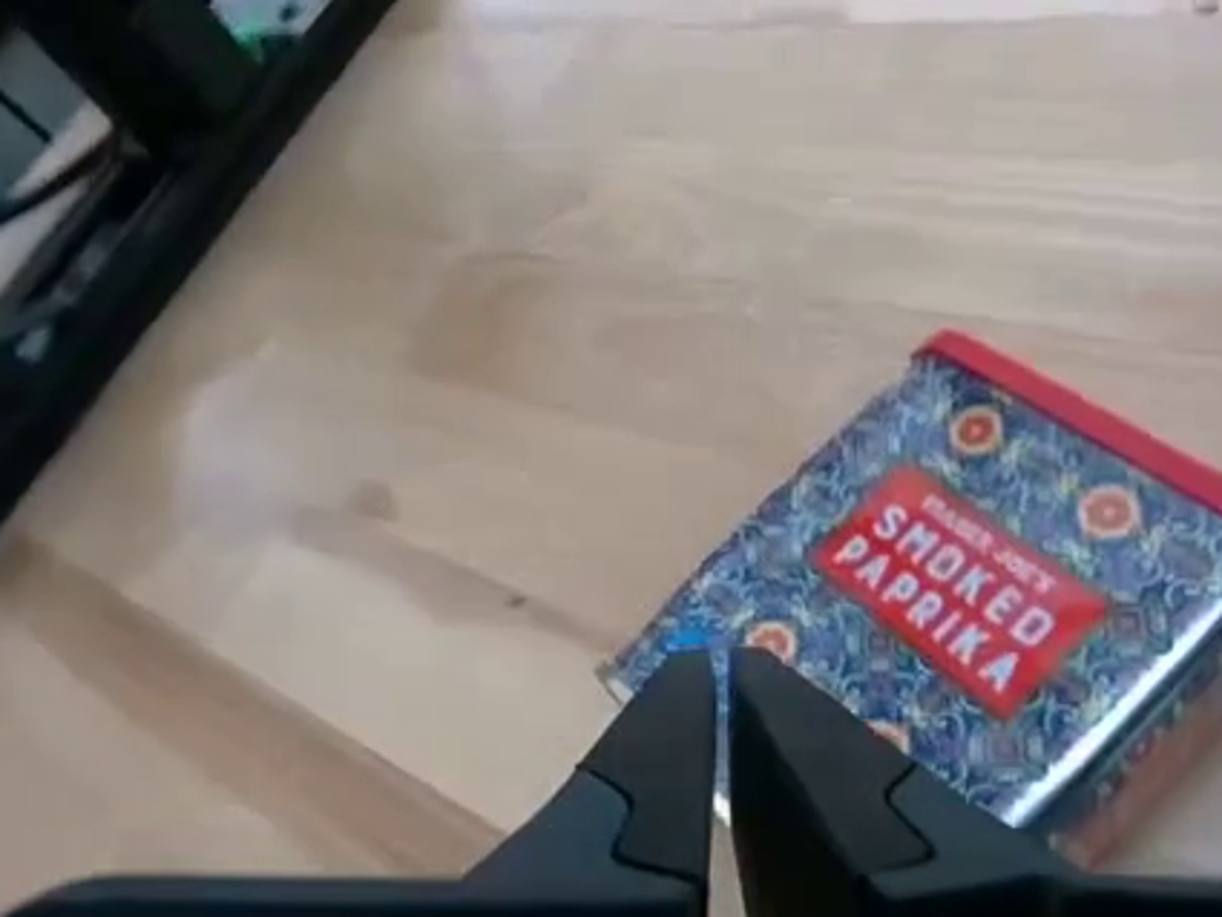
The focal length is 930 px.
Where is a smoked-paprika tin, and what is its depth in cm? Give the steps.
Pixel: (1002, 570)
Edge pixels: (768, 500), (1205, 736)
Size in pixels = sqrt((1205 - 768)^2 + (736 - 500)^2) = 497 px
Physical size: about 7.0 cm
Distance from the camera = focal length * physical size / size in pixels = 930 * 7.0 / 497 = 13.1 cm
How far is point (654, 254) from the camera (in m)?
0.25
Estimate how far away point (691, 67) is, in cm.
28.5
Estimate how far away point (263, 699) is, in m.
0.23
